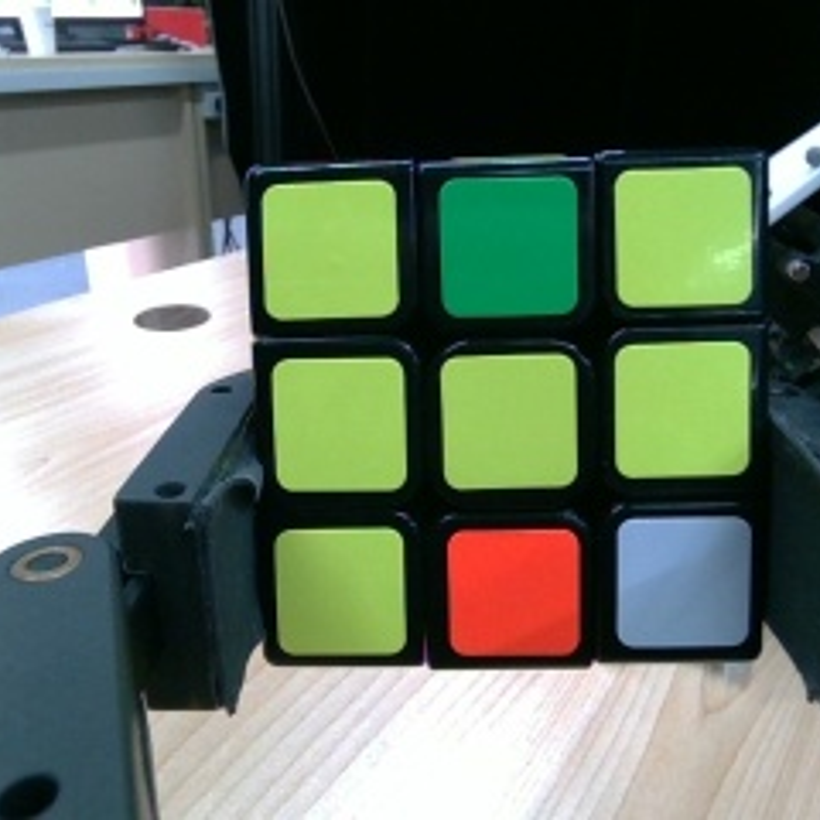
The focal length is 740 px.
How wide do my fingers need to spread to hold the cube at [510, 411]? 0.059 m
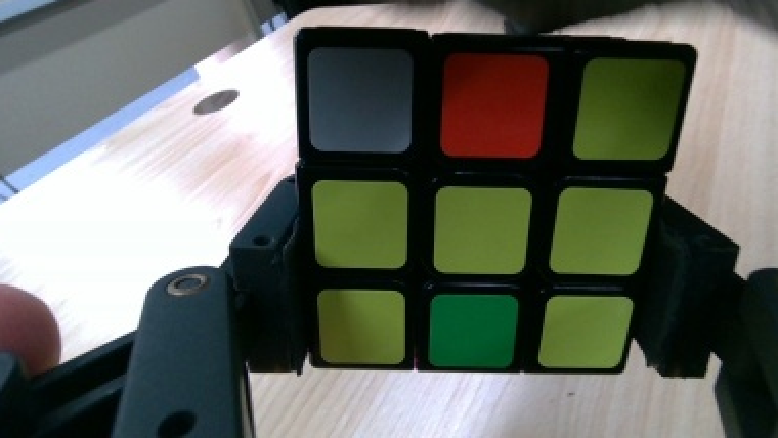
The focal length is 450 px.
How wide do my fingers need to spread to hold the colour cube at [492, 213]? 0.062 m
